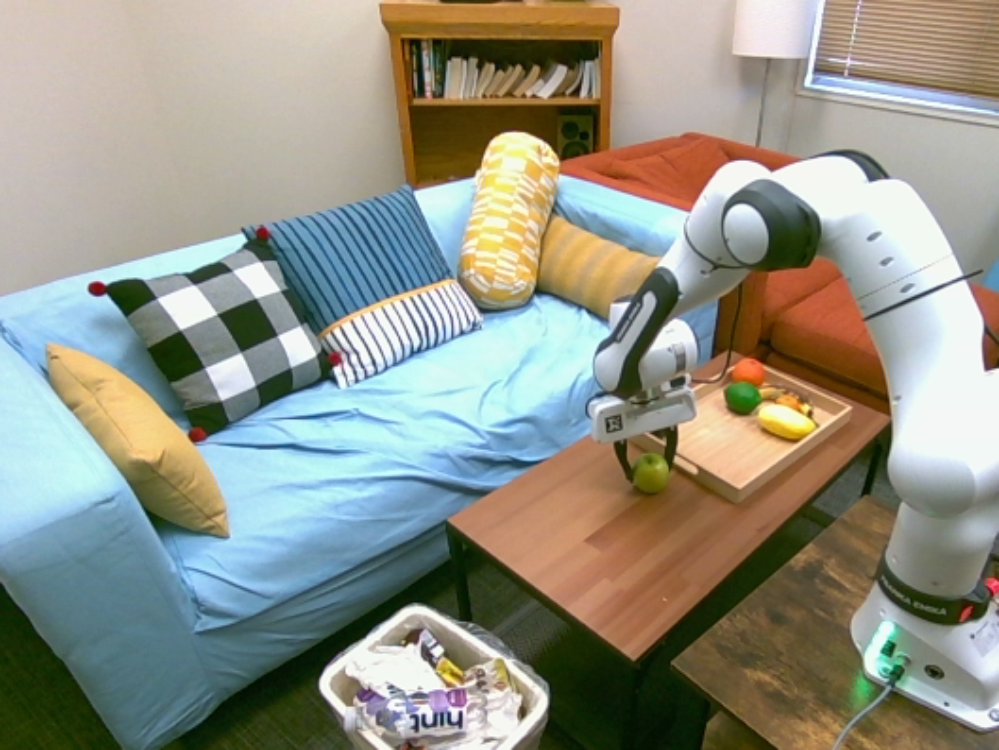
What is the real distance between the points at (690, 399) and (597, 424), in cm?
17.7
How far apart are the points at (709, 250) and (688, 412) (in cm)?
43.6
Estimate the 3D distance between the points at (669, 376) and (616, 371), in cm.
9.8
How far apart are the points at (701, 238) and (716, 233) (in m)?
0.028
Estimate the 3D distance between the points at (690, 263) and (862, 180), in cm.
24.3
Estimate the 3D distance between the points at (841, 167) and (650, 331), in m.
0.339
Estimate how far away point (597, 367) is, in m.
1.183
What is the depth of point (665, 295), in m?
1.034
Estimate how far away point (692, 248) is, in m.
1.005
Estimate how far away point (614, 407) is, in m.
1.321
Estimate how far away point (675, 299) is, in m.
1.033
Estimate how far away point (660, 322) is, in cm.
106.0
